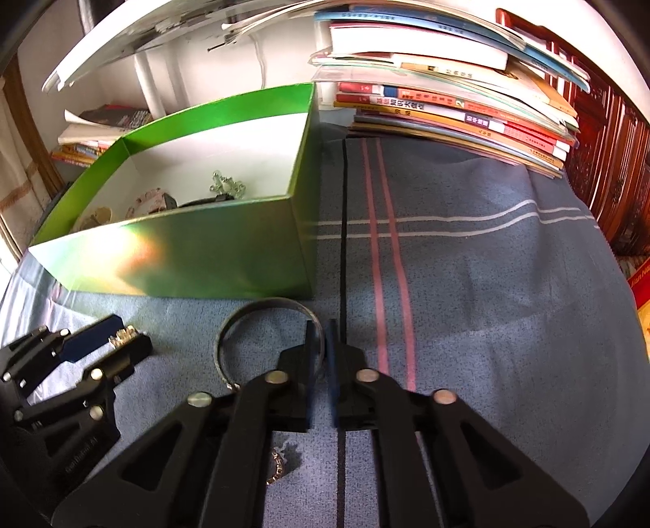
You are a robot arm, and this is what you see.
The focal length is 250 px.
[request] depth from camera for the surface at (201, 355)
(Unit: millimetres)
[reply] About 126mm.
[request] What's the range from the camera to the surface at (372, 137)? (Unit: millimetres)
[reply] About 239mm.
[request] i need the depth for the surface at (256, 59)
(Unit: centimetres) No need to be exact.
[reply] About 34cm.
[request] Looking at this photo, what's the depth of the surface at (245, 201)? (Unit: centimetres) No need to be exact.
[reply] About 9cm.
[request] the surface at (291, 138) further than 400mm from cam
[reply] No.
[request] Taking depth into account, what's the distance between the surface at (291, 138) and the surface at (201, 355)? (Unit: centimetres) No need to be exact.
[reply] About 23cm.
